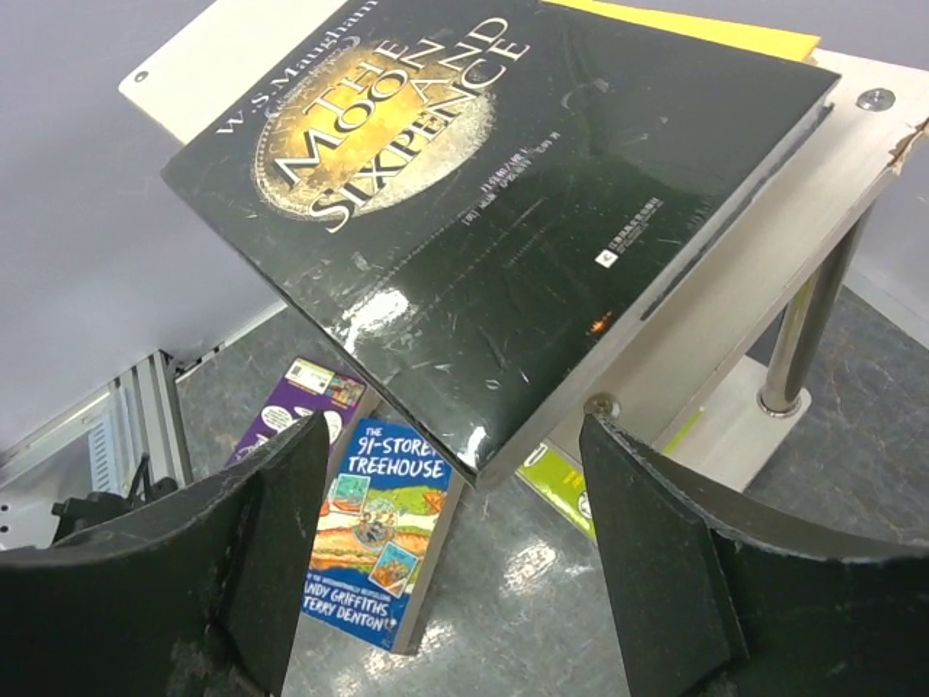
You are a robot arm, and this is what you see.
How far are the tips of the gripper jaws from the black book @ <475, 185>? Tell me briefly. Estimated at 79 mm.
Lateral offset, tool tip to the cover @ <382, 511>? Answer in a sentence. My estimate is 74 mm to the left.
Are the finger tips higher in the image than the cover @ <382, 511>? Yes.
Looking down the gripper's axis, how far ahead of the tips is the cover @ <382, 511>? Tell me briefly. Looks like 158 mm.
